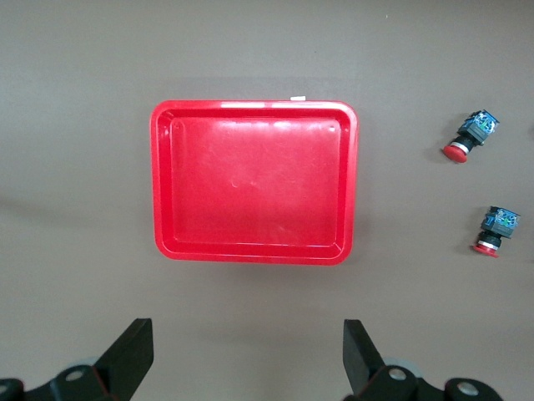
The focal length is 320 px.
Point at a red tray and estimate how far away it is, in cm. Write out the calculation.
Pixel: (254, 180)
Opposite edges: (152, 177), (355, 183)
Size in the image = sqrt((355 - 152)**2 + (183 - 177)**2) = 203 px
Real size ~ 34.9 cm
Distance from the camera = focal length * real size / size in the image = 320 * 34.9 / 203 = 55.0 cm
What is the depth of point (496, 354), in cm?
61.3
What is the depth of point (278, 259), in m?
0.572
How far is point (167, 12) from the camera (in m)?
0.549
